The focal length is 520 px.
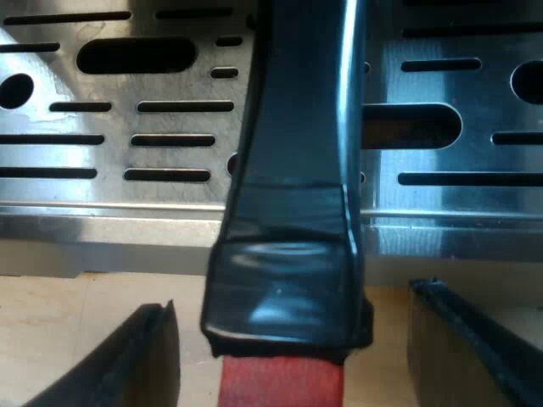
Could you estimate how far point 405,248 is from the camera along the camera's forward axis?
0.187m

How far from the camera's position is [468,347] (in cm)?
8.5

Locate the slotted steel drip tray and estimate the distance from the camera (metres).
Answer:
(102, 144), 0.221 metres

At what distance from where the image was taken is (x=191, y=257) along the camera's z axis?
0.214m

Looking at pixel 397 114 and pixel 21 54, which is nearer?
pixel 397 114

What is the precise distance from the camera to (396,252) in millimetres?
188

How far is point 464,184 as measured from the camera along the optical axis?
18.7 cm

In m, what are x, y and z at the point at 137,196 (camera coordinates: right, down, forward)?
(-0.057, -0.007, 0.210)

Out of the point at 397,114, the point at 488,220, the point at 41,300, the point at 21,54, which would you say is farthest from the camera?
the point at 41,300

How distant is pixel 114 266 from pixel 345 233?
0.561ft

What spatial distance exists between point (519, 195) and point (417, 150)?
3.8cm

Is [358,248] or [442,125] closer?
[358,248]

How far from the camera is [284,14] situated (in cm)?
10.0

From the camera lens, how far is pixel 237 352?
0.271 ft

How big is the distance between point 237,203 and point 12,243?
17.1cm

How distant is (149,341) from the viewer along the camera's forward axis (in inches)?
4.17

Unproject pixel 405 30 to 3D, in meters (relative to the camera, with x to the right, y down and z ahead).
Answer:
(0.051, -0.074, 0.212)
